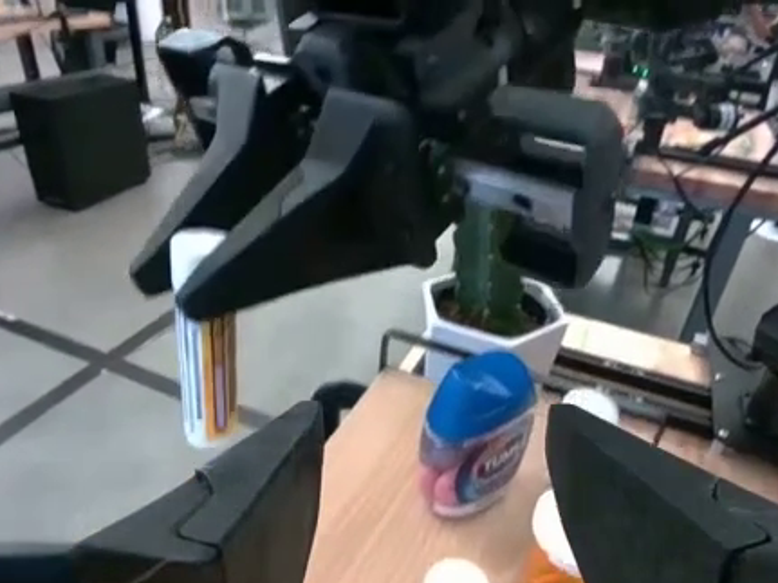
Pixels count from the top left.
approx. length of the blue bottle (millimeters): 98
